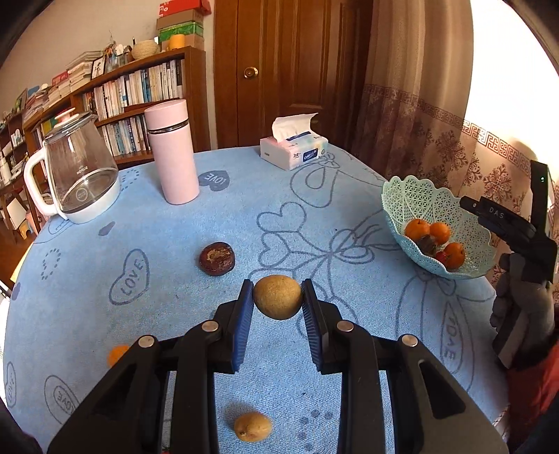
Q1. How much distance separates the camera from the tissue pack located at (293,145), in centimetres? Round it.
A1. Approximately 40 centimetres.

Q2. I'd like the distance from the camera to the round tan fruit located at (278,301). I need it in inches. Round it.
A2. Estimated at 4 inches.

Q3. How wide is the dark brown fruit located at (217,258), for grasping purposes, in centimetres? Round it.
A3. 4 centimetres or so.

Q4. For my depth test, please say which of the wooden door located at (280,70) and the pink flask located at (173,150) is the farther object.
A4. the wooden door

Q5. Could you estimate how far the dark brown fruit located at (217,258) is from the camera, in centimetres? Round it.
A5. Estimated at 22 centimetres.

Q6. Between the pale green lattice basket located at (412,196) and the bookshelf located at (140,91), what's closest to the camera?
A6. The pale green lattice basket is closest.

